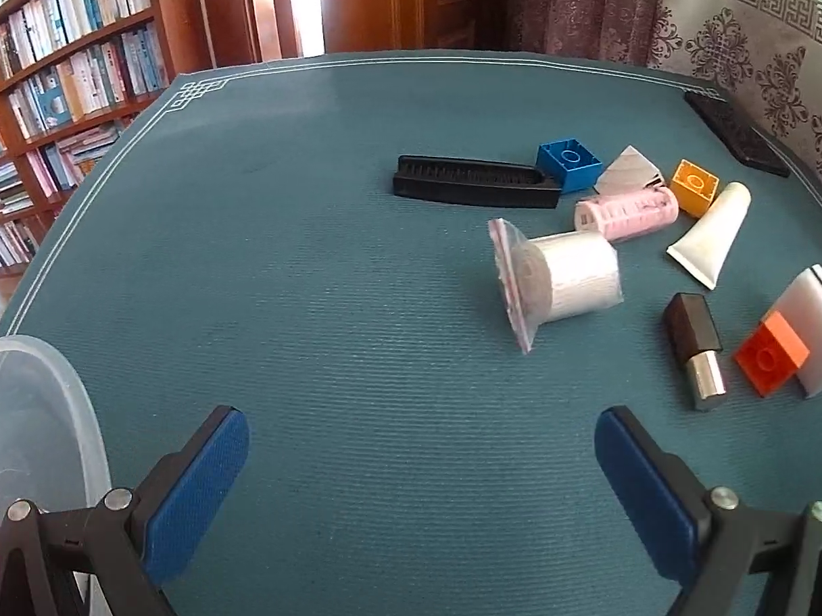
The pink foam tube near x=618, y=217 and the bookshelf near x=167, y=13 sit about 110 cm from each other.
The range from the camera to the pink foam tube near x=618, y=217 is 21 cm.
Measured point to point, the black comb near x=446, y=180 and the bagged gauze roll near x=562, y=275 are 10 cm apart.
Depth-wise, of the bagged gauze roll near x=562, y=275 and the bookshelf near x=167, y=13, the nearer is the bagged gauze roll.
